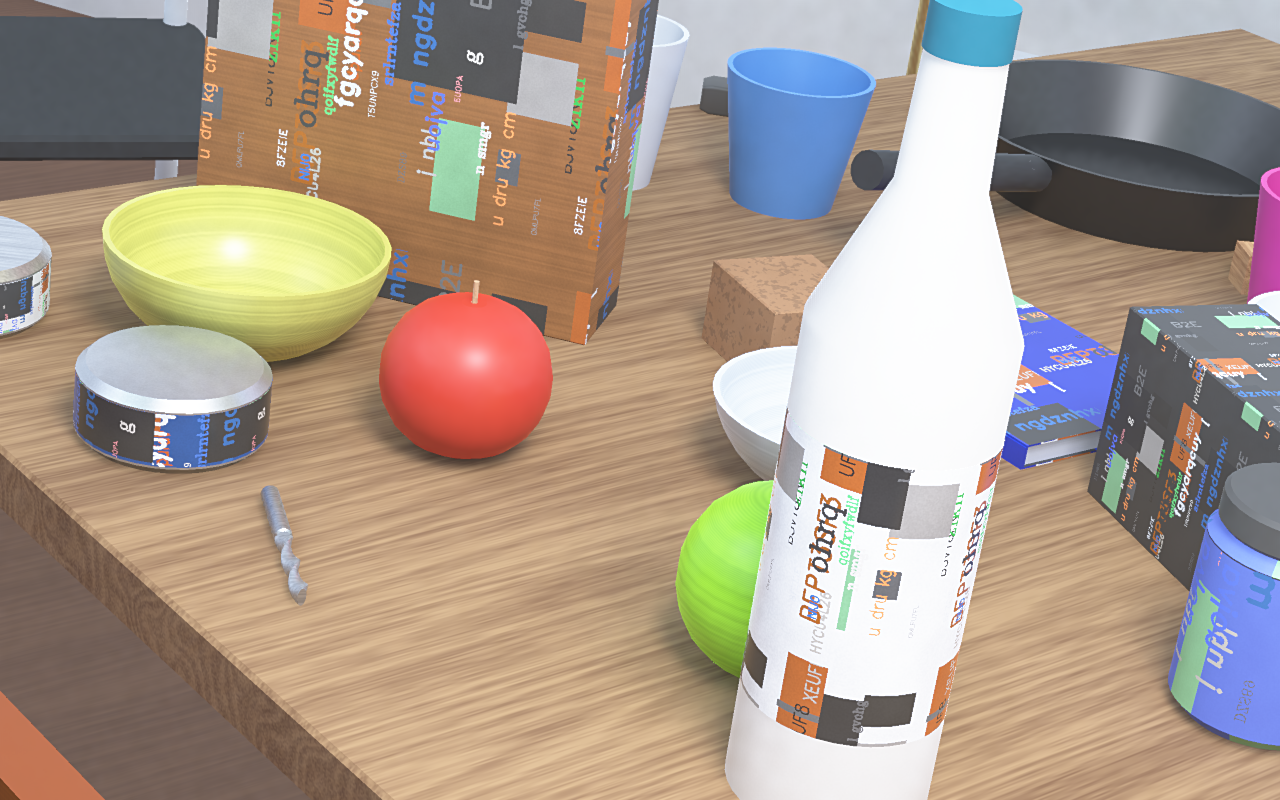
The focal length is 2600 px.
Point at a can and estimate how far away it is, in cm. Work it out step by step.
Pixel: (172, 399)
Endpoints: (74, 392), (269, 407)
Size in the image = √((269 - 74)² + (407 - 392)²) = 196 px
Real size ≈ 8.3 cm
Depth = focal length × real size / size in the image = 2600 × 8.3 / 196 = 110.1 cm
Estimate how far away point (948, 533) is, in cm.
88.5
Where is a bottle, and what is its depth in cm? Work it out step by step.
Pixel: (888, 455)
Endpoints: (791, 384), (1007, 422)
Size in the image = √((1007 - 791)² + (422 - 384)²) = 219 px
Real size ≈ 7.4 cm
Depth = focal length × real size / size in the image = 2600 × 7.4 / 219 = 87.9 cm
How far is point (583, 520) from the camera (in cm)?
112.7
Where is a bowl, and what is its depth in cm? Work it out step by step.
Pixel: (247, 260)
Endpoints: (104, 222), (371, 303)
Size in the image = √((371 - 104)² + (303 - 222)²) = 279 px
Real size ≈ 13.4 cm
Depth = focal length × real size / size in the image = 2600 × 13.4 / 279 = 124.9 cm
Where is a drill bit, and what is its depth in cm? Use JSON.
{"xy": [284, 541], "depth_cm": 106.3}
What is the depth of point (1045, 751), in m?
1.00
